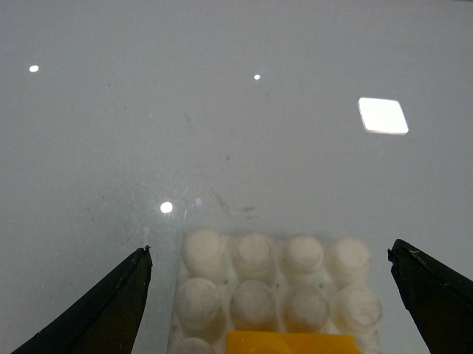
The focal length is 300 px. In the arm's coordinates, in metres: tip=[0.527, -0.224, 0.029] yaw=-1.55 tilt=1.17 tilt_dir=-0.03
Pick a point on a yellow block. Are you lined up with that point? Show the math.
Yellow block: at (242, 342)
Going straight down, the gripper lands at: (235, 298)
Offset right in the image ≈ 0.000 m
Offset up in the image ≈ -0.024 m
Image right, in the arm's axes = (cos(yaw), sin(yaw)) = (cos(-1.55), sin(-1.55)) = (0.021, -1.000)
Image up, in the arm's axes = (-sin(yaw), cos(yaw)) = (1.000, 0.021)
Move = offset right * image right + offset up * image up = 0.000 * (0.021, -1.000) + (-0.024) * (1.000, 0.021) = (-0.024, -0.001) m
New position = tip + move = (0.527, -0.224) + (-0.024, -0.001) = (0.503, -0.225) m
Distance to move = sqrt((-0.024)^2 + (-0.001)^2) = 0.024 m
Lined up (within 0.02 m)? 0.024 >= 0.02, so no
